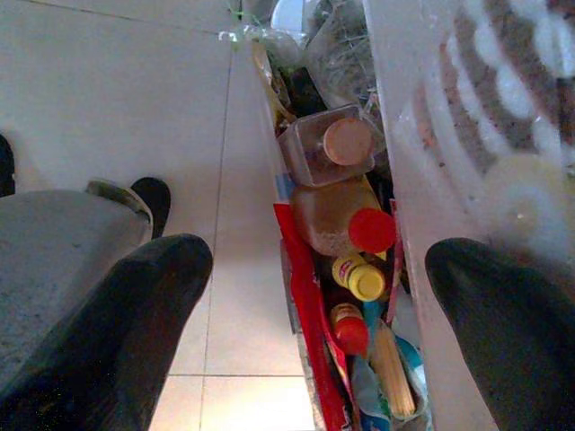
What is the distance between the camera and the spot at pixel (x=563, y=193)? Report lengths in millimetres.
about 80 millimetres
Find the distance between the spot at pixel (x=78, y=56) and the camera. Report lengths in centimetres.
about 54.8 centimetres
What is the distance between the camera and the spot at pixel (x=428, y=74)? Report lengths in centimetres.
about 12.1 centimetres
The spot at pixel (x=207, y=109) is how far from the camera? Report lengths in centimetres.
about 59.6 centimetres
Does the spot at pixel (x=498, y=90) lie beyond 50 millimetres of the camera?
yes
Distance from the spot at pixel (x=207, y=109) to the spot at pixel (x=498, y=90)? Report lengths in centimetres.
about 55.5 centimetres
